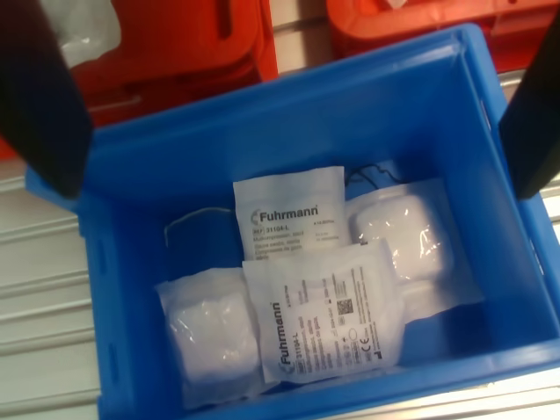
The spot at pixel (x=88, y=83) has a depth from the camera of 326mm.
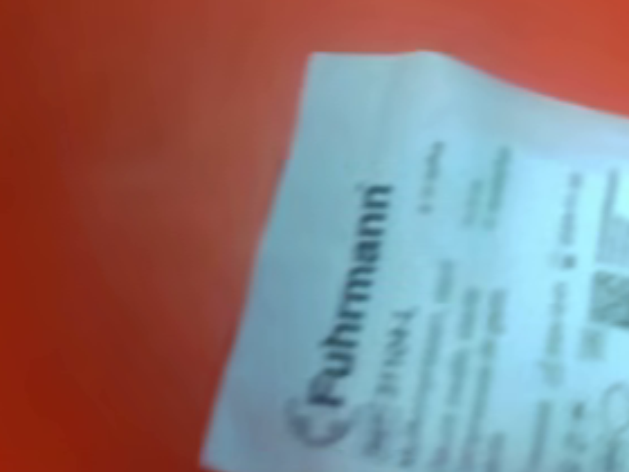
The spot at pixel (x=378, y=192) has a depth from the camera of 214mm.
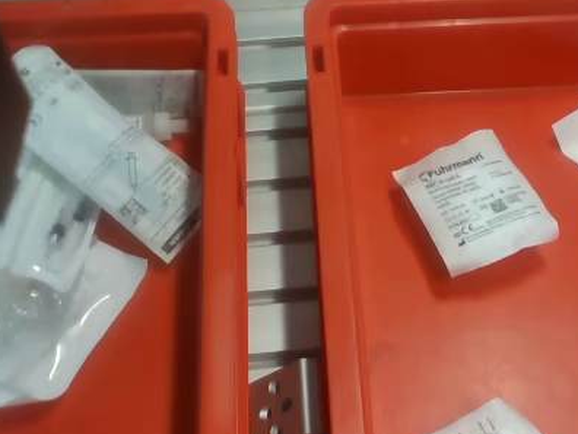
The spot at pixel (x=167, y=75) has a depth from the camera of 559mm.
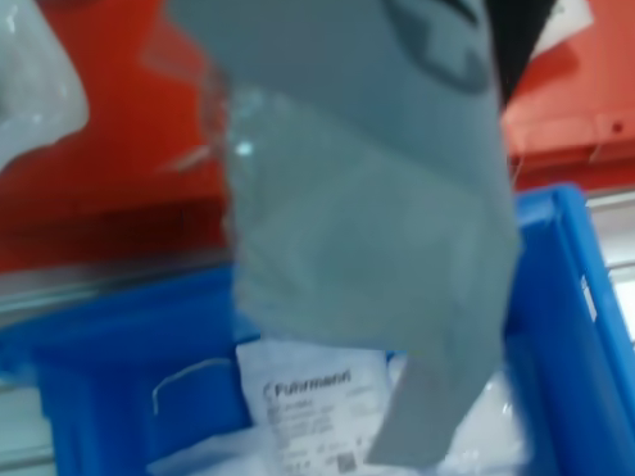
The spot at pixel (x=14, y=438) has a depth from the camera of 404mm.
